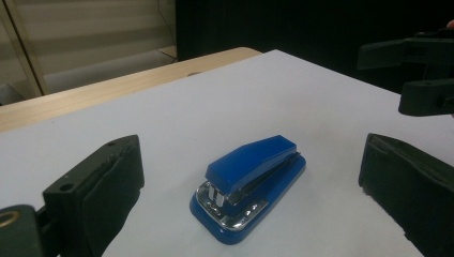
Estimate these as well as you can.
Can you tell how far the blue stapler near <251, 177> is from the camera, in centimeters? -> 18.5 centimeters
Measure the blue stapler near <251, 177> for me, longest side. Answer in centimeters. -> 11.4 centimeters
